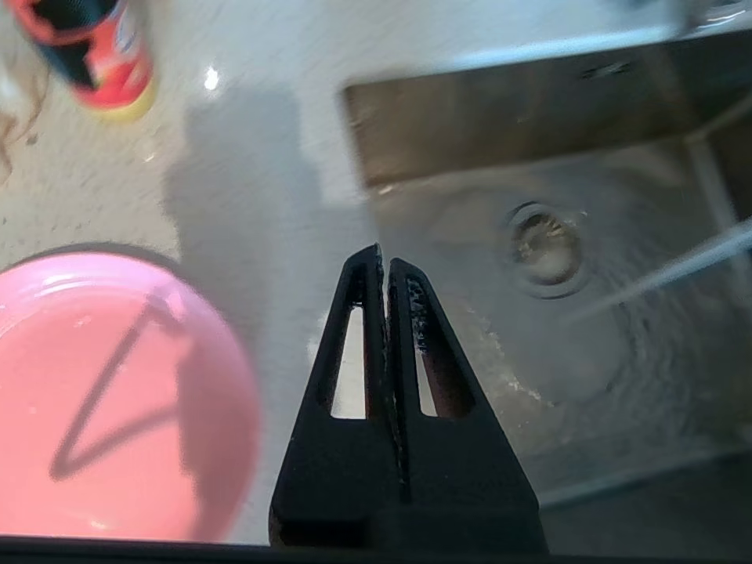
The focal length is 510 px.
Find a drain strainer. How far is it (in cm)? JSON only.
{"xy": [546, 249], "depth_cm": 60.4}
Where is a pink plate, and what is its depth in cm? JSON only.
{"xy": [69, 425], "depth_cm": 30.1}
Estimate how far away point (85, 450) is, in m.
0.300
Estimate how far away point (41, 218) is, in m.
0.325
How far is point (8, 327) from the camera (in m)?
0.304
